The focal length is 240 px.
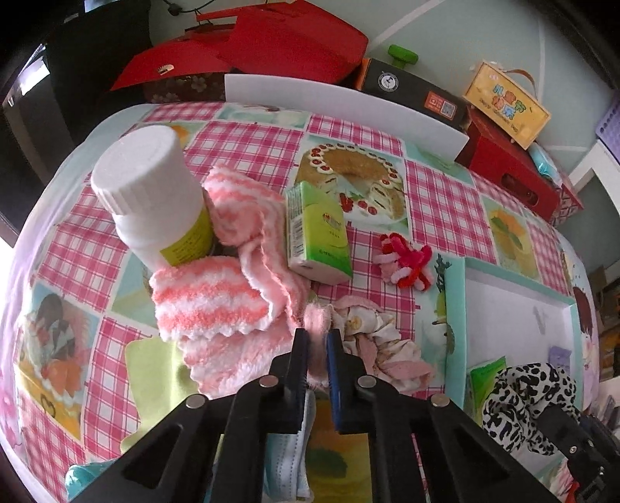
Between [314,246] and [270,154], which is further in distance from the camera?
[270,154]

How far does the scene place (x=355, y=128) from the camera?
261 mm

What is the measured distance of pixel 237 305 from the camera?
12.9 cm

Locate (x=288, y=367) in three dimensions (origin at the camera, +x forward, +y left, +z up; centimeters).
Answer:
(8.8, 1.0, -3.7)

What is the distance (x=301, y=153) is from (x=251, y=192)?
0.090 meters

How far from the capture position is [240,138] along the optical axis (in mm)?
224

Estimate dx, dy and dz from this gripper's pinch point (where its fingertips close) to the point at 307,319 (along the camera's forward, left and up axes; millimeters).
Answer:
(-8, 3, 11)

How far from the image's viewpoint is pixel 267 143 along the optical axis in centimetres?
22.6

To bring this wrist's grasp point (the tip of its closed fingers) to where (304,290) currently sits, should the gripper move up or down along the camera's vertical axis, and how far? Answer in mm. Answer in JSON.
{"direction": "up", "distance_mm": 24}

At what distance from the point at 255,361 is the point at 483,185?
37.4cm

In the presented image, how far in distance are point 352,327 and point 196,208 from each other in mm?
114

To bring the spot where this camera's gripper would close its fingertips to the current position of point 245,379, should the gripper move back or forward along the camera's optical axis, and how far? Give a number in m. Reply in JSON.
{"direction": "back", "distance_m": 0.020}

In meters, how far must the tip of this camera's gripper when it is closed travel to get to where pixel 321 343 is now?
0.013

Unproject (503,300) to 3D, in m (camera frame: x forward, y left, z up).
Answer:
(0.194, -0.201, -0.029)

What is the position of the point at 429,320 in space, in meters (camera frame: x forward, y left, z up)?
(0.174, -0.094, -0.039)

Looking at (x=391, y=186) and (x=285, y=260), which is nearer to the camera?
(x=285, y=260)

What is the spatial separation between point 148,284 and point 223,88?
18.16 inches

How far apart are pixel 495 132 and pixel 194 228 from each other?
590 mm

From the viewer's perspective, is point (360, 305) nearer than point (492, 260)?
Yes

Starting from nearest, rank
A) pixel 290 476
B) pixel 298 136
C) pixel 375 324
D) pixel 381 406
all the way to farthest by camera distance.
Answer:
pixel 381 406 < pixel 290 476 < pixel 375 324 < pixel 298 136

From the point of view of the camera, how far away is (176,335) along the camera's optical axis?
0.386ft

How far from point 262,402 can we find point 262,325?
2.34 inches

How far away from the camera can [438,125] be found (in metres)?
0.281

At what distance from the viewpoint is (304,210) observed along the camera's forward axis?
0.147 meters

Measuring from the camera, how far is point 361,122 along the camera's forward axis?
30.4cm

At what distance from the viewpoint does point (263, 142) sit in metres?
0.226

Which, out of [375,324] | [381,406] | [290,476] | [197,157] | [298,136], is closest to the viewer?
[381,406]
